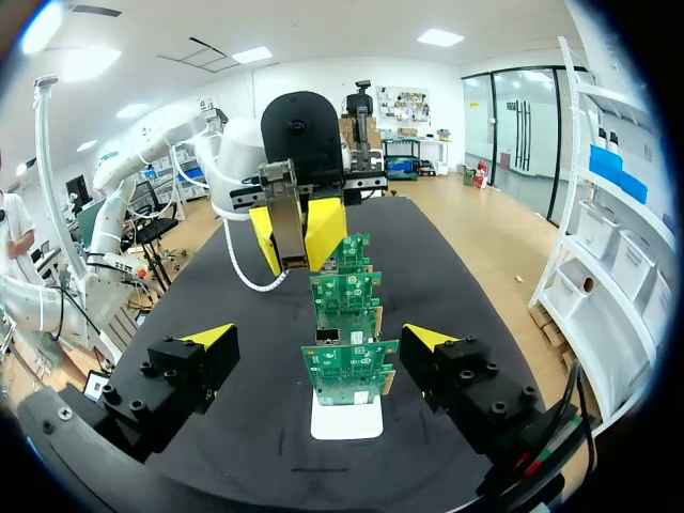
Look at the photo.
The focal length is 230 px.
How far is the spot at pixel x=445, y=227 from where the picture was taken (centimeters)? It's roughly 211.4 centimeters from the lens.
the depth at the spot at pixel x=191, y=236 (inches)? Its depth is about 103.3 inches.
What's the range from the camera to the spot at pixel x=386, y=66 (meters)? I'd say 3.050 meters.
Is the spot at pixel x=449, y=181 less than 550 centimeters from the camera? yes
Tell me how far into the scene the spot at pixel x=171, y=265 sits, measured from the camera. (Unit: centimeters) I'd estimate 203.1 centimeters.
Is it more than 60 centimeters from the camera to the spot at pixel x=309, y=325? no
